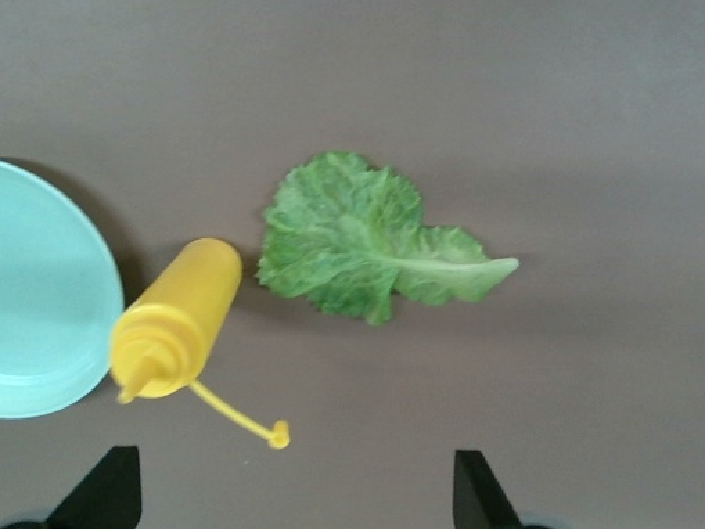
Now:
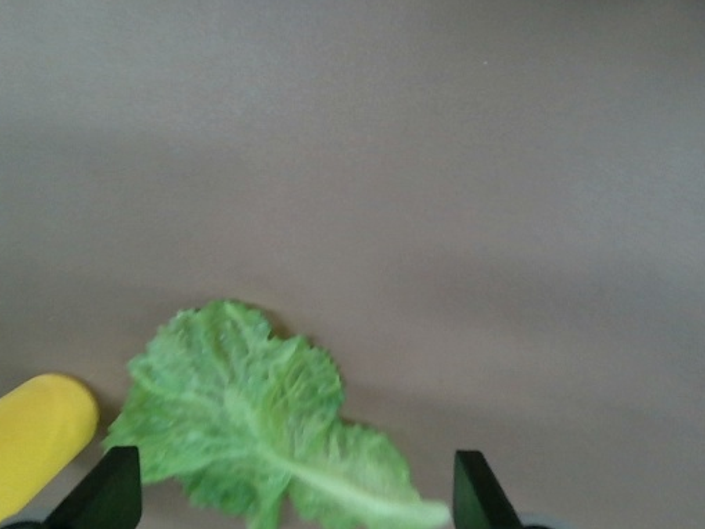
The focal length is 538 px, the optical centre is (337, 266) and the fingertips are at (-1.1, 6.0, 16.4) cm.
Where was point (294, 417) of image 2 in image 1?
[390, 231]
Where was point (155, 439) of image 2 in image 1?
[293, 266]
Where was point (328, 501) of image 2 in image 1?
[428, 281]
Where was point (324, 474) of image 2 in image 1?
[422, 260]
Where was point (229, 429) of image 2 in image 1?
[347, 246]
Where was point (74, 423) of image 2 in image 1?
[228, 271]
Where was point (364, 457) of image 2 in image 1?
[448, 245]
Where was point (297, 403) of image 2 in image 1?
[389, 221]
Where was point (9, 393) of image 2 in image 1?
[174, 260]
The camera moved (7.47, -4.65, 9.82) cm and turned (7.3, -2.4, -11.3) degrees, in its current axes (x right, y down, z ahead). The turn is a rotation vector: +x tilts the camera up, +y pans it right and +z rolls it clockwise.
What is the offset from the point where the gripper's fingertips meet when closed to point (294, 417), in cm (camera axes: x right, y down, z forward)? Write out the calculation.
In image 1: (390, 231)
Lens distortion: small
With the camera's turn undone = (390, 231) rotated by (-7.3, 2.4, 11.3) degrees = (412, 313)
Shift in x = 412 - 294 = 118 px
Pixels from centre = 412 - 337 = 75 px
Depth = (focal length * move right - pixels from centre * move ahead) / shift = (538 * 7.47 - 75 * 9.82) / 118 = (4018.86 - 736.5) / 118 = 3282.36 / 118 = 27.8 cm
Right of the camera = (x - centre x) * depth / focal length = (294 - 337) * 27.8 / 538 = -2.2 cm
Down from the camera = (y - centre y) * depth / focal length = (417 - 266) * 27.8 / 538 = 7.8 cm
Offset = (right, down, depth) - fingertips = (-2.2, 7.8, 27.8) - (-1.1, 6.0, 16.4) = (-1.1, 1.8, 11.4) cm
If I closed now, would that point be between the fingertips? no
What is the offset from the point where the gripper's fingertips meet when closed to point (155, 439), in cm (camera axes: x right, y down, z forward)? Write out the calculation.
In image 1: (293, 266)
Lens distortion: small
With the camera's turn undone = (293, 266) rotated by (-7.3, 2.4, 11.3) degrees = (309, 328)
Shift in x = 309 - 155 = 154 px
Pixels from centre = 309 - 337 = -28 px
Depth = (focal length * move right - pixels from centre * move ahead) / shift = (538 * 7.47 - (-28) * 9.82) / 154 = (4018.86 - (-274.96)) / 154 = 4293.82 / 154 = 27.9 cm
Right of the camera = (x - centre x) * depth / focal length = (155 - 337) * 27.9 / 538 = -9.4 cm
Down from the camera = (y - centre y) * depth / focal length = (439 - 266) * 27.9 / 538 = 9.0 cm
Offset = (right, down, depth) - fingertips = (-9.4, 9.0, 27.9) - (-1.1, 6.0, 16.4) = (-8.3, 3.0, 11.5) cm
If I closed now, would that point be between the fingertips? no
